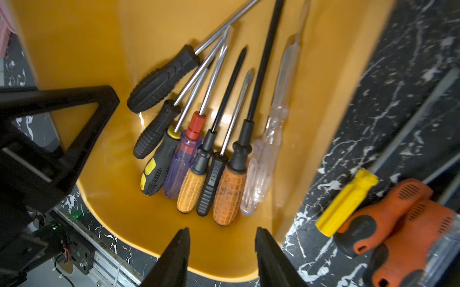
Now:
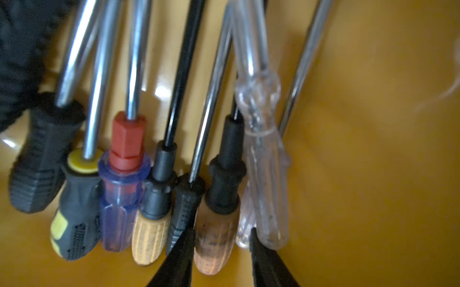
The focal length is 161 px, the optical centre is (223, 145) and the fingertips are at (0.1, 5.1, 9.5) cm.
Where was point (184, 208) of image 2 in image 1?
[215, 171]
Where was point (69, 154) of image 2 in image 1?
[168, 129]
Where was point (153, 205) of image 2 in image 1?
[199, 164]
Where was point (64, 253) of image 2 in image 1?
[146, 185]
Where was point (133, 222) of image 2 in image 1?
[184, 175]
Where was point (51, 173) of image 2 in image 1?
[158, 135]
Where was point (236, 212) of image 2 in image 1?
[244, 175]
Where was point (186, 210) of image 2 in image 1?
[215, 172]
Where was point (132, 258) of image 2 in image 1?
[176, 204]
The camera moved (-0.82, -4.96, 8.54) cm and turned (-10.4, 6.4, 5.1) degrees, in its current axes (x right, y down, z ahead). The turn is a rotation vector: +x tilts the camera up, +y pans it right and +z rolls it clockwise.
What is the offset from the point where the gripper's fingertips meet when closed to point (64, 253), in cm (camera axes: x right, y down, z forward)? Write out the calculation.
Same point in image 1: (146, 185)
Lens distortion: small
Corrected for the turn = (146, 185) rotated by (10.4, -6.4, -5.1) degrees = (128, 164)
Parallax in y = 164 - 253 = -89 px
Pixels from centre = 164 - 145 = 19 px
Depth = (focal length * move down - pixels from centre * move ahead) / parallax = (161 * (-4.96) - 19 * 8.54) / (-89) = (-798.56 - 162.26) / (-89) = -960.82 / (-89) = 10.8 cm
Right of the camera ~ -10.7 cm
Down from the camera ~ 6.8 cm
From the fingertips = (right, down, depth) - fingertips = (-10.7, 6.8, 10.8) - (0.1, 5.1, 9.5) = (-10.8, 1.7, 1.3) cm
Between the fingers? no
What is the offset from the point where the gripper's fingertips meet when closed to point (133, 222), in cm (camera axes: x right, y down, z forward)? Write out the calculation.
Same point in image 1: (184, 175)
Lens distortion: small
Corrected for the turn = (184, 175) rotated by (10.4, -6.4, -5.1) degrees = (167, 150)
Parallax in y = 150 - 222 = -72 px
Pixels from centre = 150 - 145 = 5 px
Depth = (focal length * move down - pixels from centre * move ahead) / parallax = (161 * (-4.96) - 5 * 8.54) / (-72) = (-798.56 - 42.7) / (-72) = -841.26 / (-72) = 11.7 cm
Right of the camera ~ -6.6 cm
Down from the camera ~ 5.2 cm
From the fingertips = (right, down, depth) - fingertips = (-6.6, 5.2, 11.7) - (0.1, 5.1, 9.5) = (-6.7, 0.1, 2.2) cm
Between the fingers? no
